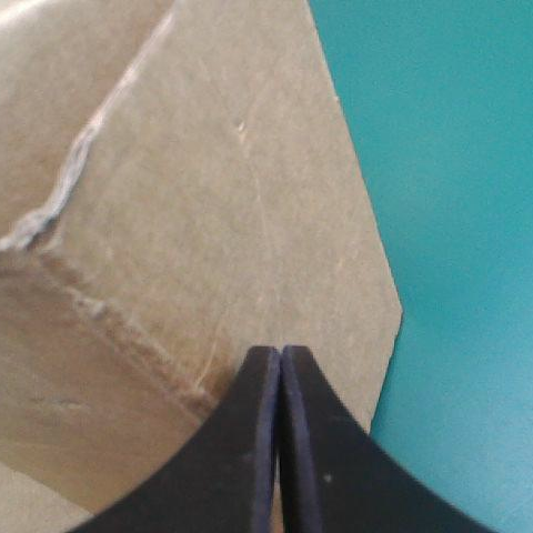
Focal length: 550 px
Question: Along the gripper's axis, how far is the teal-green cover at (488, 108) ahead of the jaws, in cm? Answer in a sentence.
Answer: The remaining forward travel before the fingers are even with the teal-green cover at (488, 108) is 19.5 cm.

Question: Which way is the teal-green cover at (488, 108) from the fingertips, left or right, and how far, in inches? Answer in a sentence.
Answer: The left/right displacement of the teal-green cover at (488, 108) relative to the tool tip is 4.4 in right.

